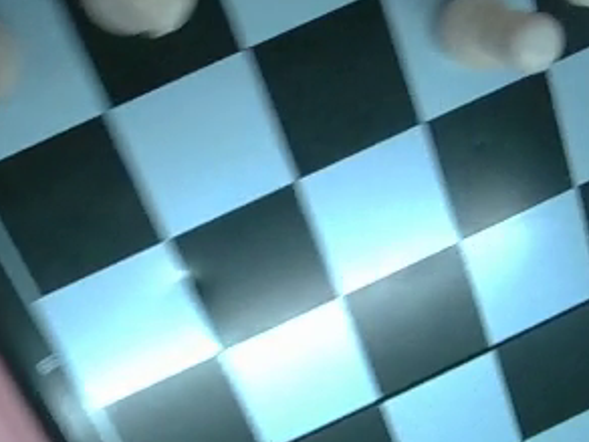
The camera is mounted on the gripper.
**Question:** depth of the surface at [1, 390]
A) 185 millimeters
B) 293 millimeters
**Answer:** A

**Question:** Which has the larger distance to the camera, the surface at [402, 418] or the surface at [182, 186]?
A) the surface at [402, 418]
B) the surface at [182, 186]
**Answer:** A

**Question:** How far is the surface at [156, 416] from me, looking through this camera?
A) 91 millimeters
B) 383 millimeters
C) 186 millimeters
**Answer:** C

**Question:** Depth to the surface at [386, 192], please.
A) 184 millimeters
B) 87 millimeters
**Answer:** A

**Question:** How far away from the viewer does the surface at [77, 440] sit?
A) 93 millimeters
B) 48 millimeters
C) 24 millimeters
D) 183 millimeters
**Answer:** D

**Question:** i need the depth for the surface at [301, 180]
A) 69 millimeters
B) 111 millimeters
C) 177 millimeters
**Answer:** C

